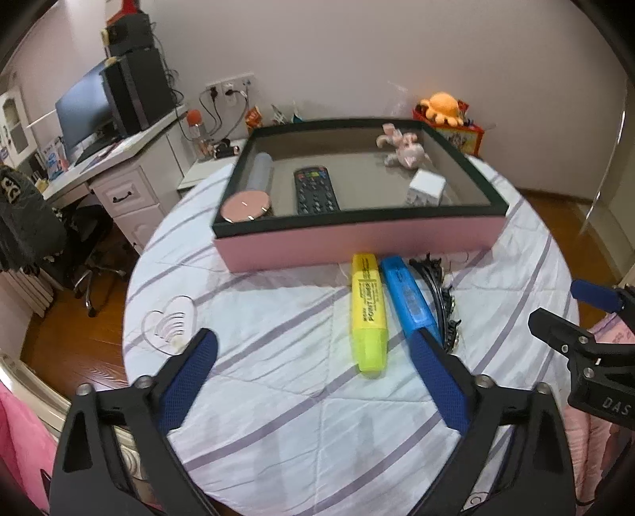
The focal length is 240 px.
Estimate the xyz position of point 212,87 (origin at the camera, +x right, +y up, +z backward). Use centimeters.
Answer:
(-47.4, 82.7, -87.9)

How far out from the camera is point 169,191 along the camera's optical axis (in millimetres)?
859

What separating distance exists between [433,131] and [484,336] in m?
0.294

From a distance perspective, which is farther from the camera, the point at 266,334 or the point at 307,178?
the point at 307,178

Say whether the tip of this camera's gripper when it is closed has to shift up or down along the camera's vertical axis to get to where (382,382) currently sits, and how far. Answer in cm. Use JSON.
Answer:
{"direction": "down", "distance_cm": 5.0}

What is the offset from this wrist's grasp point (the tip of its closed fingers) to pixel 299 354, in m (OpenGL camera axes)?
(-0.009, -0.034, -0.040)

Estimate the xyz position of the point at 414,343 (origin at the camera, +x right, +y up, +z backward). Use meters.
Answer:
(0.048, -0.038, -0.102)

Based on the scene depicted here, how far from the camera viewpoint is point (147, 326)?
0.190 meters

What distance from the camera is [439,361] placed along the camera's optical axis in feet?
0.258

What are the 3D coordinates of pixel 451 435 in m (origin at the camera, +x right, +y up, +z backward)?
(0.095, -0.118, -0.113)

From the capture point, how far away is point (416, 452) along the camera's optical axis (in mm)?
112

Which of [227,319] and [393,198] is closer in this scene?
[227,319]

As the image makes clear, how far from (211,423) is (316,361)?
9.2 centimetres

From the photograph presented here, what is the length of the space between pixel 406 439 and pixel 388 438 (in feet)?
0.042

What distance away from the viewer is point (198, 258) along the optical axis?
0.785 ft

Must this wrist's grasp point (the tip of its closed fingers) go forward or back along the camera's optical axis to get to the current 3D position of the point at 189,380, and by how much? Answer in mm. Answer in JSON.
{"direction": "back", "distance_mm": 54}

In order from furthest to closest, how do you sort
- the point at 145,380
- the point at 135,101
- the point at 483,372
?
the point at 135,101 → the point at 483,372 → the point at 145,380

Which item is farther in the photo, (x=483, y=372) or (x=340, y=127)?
(x=340, y=127)

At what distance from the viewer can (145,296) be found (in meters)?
0.213

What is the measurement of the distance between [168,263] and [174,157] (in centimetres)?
89.3

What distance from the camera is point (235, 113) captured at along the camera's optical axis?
39.21 inches

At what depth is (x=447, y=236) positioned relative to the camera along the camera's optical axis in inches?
7.88

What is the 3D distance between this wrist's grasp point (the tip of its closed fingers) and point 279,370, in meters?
0.059

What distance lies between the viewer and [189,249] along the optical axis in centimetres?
25.0

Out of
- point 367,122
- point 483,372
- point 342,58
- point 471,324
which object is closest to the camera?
point 483,372

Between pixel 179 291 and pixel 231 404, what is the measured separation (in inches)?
4.83

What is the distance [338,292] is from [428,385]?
0.407 ft
